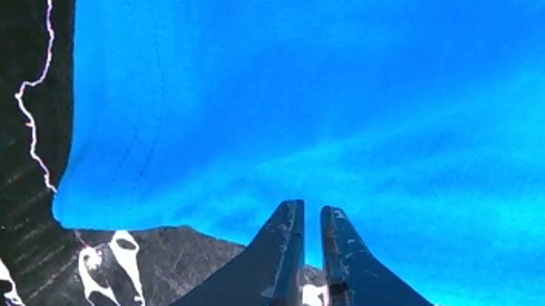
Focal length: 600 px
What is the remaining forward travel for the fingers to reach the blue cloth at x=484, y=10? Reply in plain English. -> About 1.8 cm, forward only.
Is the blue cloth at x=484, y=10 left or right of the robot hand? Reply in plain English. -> Hmm, right.
